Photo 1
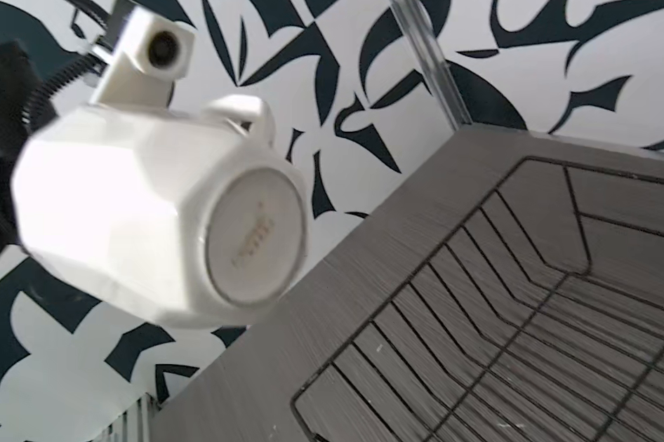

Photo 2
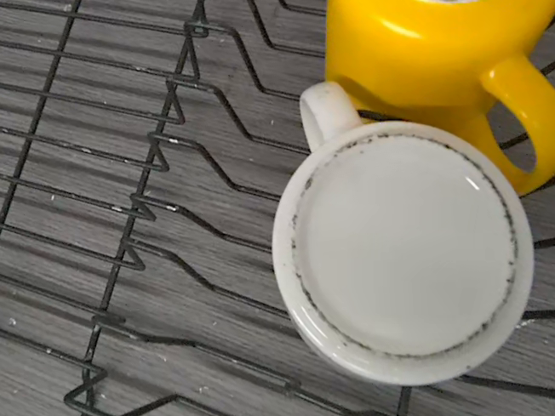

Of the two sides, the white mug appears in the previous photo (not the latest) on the left.
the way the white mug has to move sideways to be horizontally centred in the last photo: left.
